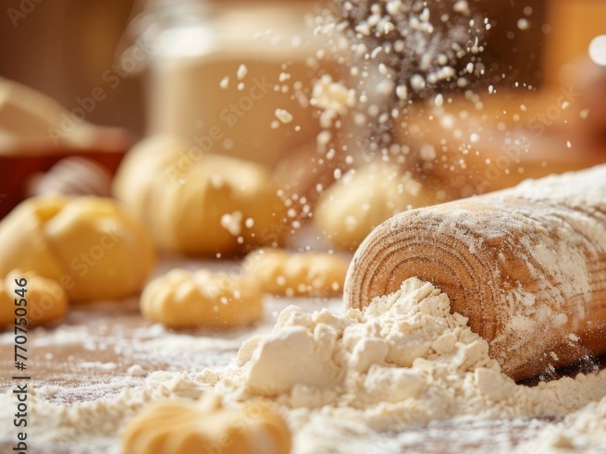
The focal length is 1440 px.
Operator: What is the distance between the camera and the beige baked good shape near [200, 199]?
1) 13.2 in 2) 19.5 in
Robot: 2
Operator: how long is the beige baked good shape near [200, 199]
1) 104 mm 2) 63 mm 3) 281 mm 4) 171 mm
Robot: 2
